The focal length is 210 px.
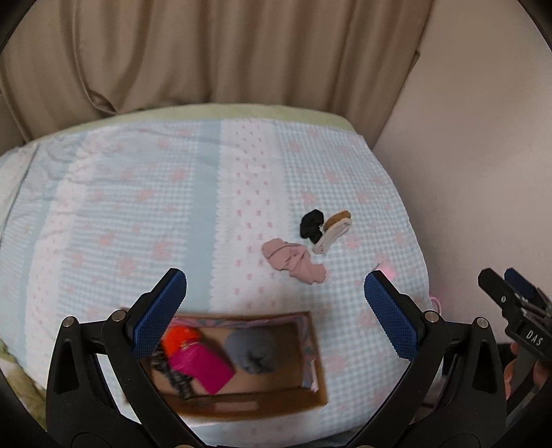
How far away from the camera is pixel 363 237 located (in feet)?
1.750

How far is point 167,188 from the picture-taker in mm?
527

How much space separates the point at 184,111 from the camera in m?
0.695

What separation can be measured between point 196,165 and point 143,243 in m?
0.273

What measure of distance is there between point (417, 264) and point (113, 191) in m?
0.911

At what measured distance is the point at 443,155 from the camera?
534mm

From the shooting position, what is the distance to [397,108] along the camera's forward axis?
2.431 ft

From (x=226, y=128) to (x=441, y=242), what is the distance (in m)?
0.834

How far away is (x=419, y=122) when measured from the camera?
0.630 metres

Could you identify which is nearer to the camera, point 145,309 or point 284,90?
point 145,309

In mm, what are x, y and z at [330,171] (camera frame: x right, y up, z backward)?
(173, 134, -641)

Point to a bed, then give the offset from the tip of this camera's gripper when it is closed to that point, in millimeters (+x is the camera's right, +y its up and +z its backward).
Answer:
(137, 206), offset (-365, 54, -352)

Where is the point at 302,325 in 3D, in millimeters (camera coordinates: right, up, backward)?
(49, -198, -340)

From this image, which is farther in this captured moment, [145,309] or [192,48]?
[192,48]

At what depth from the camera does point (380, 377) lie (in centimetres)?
34.5

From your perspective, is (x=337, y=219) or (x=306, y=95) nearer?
(x=337, y=219)

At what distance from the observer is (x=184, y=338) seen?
1.008 feet

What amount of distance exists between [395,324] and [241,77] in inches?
33.59
